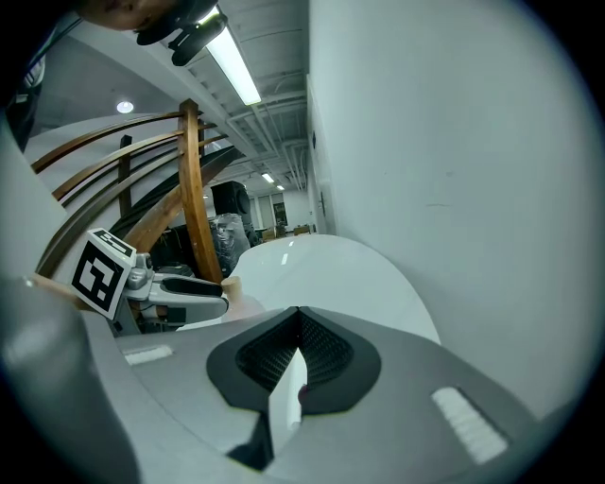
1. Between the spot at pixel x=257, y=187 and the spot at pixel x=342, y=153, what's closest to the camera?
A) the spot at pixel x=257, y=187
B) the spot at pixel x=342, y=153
B) the spot at pixel x=342, y=153
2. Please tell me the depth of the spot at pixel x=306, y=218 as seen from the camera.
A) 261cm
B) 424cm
B) 424cm
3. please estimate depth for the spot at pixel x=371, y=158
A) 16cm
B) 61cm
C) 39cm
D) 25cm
C) 39cm
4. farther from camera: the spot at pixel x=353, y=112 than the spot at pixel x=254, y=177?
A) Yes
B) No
B) No
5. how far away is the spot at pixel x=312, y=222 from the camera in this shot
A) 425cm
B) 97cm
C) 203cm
A) 425cm
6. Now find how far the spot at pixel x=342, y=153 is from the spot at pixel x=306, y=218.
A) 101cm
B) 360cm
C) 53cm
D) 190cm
B) 360cm
